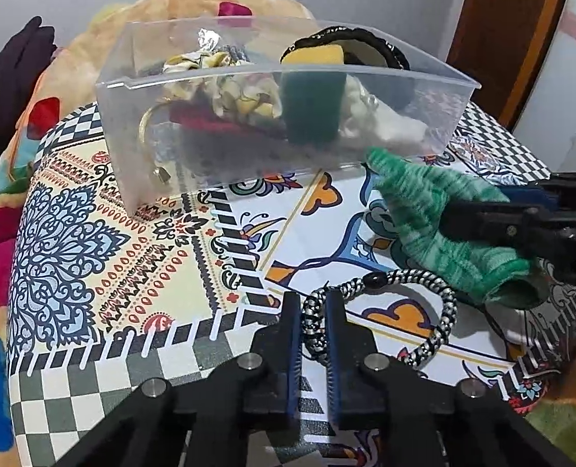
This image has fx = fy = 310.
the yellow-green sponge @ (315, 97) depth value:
15.4 centimeters.
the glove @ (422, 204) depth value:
13.1 centimeters.
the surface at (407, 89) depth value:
16.9 centimeters.
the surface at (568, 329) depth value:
12.8 centimeters.
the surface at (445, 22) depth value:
166.5 centimeters.
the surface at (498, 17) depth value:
127.5 centimeters.
